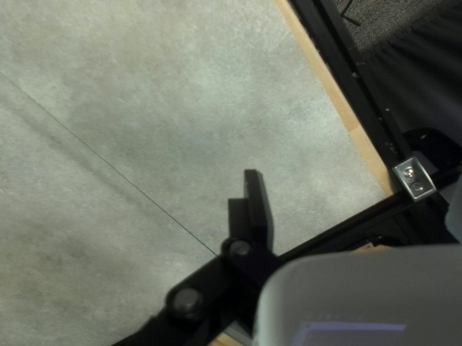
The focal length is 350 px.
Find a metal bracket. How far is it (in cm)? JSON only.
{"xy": [414, 179], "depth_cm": 28.2}
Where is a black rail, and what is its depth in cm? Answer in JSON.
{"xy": [350, 77], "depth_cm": 24.3}
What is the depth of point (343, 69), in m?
0.239
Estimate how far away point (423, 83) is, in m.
0.813
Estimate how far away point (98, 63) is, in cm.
22.5
